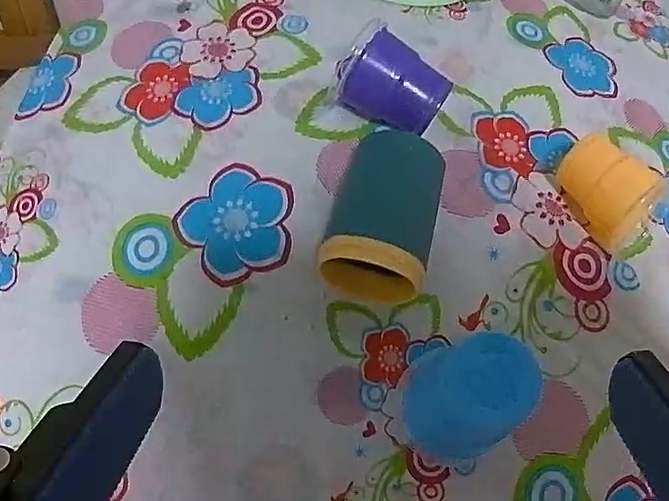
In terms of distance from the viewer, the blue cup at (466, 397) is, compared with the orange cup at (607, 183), closer.
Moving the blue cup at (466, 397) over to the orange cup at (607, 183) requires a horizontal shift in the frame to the right.
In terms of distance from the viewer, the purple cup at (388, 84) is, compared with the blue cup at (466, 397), farther.
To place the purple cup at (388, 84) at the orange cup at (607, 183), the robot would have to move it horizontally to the right in the image.
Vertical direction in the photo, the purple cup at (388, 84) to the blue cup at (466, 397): down.
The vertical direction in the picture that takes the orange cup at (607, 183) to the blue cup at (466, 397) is down.
